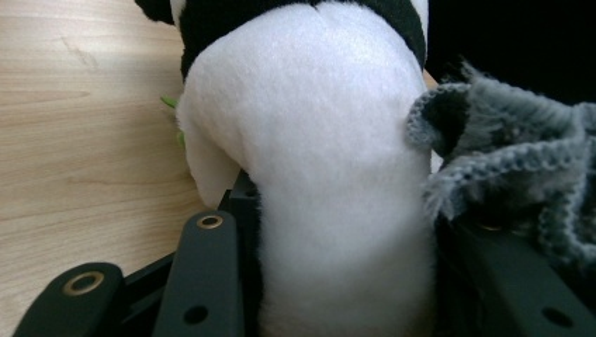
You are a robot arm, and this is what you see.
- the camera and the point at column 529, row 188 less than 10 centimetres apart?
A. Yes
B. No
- A
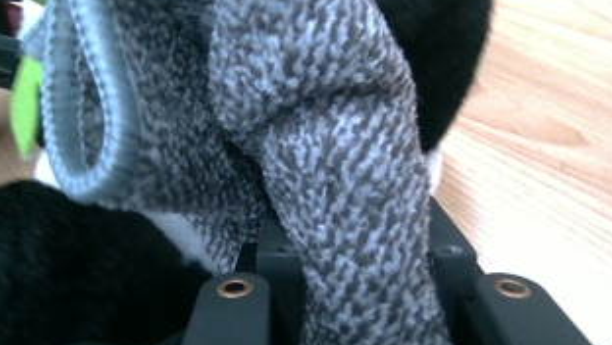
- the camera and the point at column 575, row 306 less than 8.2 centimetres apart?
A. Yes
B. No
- B
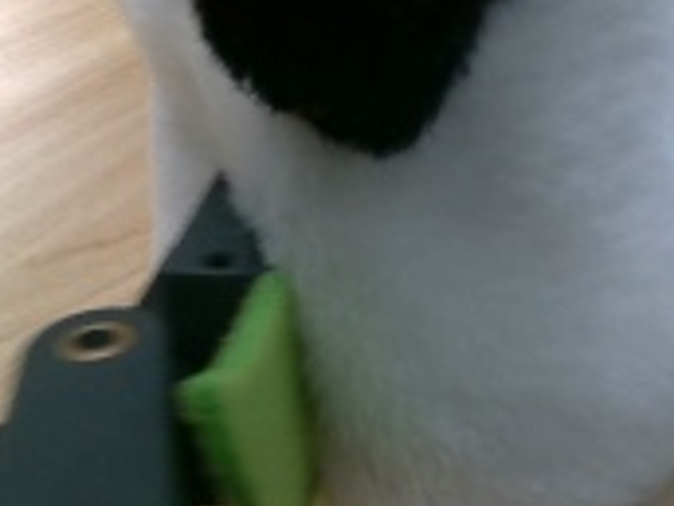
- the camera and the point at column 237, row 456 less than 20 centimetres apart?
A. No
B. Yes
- B
